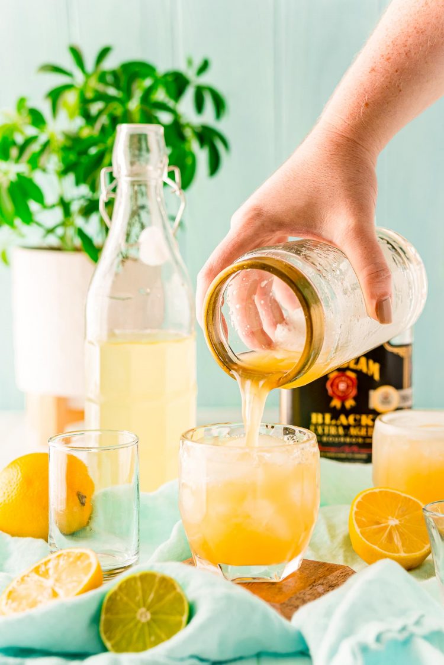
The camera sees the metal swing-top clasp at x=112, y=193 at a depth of 95 cm.
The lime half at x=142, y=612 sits 61 cm from the camera.
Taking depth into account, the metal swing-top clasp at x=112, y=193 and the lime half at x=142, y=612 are 43 cm apart.
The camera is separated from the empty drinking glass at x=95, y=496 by 70 cm.
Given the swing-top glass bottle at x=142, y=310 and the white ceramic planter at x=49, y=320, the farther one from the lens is the white ceramic planter.
